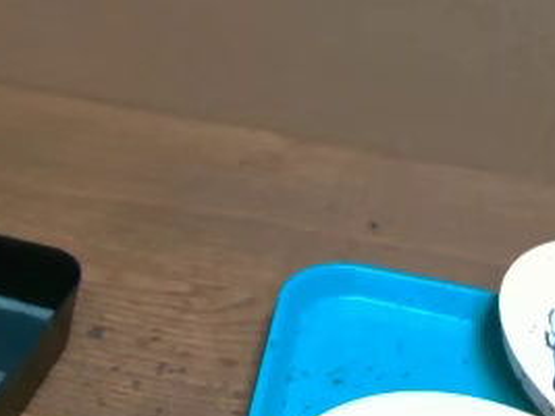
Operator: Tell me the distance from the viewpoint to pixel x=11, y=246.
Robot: 34.4 cm
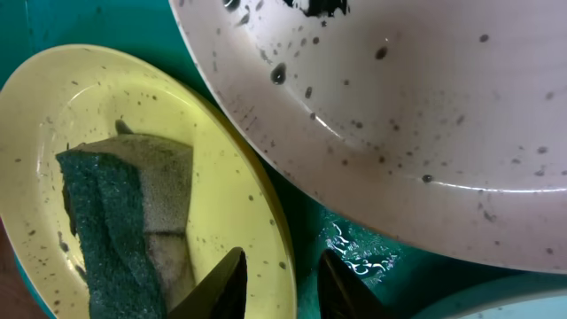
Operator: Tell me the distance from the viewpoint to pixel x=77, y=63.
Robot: 12.6 cm
